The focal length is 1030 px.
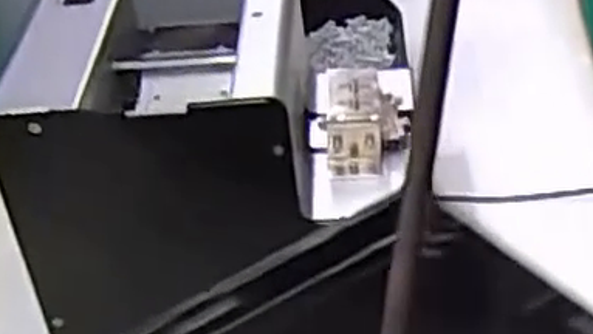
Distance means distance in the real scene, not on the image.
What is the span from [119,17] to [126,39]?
1.2cm

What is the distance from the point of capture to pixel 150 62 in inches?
18.55

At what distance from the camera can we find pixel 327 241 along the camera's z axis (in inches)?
12.91

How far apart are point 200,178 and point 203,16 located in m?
0.12

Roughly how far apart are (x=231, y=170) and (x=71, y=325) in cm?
12.0

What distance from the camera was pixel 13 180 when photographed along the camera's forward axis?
43.5 cm

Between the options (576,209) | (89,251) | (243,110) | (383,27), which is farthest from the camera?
(383,27)

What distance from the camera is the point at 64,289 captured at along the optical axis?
1.548 feet

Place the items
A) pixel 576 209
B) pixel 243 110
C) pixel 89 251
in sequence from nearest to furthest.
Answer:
pixel 243 110
pixel 89 251
pixel 576 209

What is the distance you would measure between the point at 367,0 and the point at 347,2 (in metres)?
0.01

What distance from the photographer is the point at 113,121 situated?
0.42m

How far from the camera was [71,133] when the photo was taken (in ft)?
1.38

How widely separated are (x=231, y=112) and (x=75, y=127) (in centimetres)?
6.4

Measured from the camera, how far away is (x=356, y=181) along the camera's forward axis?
1.533 feet

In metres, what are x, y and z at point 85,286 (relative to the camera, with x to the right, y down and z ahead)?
(-0.095, 0.054, 0.471)

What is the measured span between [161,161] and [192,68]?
2.31 inches

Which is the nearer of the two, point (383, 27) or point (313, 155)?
point (313, 155)

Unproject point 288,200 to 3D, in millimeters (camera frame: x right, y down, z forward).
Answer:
(-3, 14, 438)

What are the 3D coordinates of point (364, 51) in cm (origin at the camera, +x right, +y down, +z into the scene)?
(4.2, -7.1, 63.3)

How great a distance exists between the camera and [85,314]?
0.48 m

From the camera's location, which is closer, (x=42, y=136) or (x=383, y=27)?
(x=42, y=136)

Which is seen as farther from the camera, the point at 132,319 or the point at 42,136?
the point at 132,319

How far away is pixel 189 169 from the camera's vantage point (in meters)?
0.43
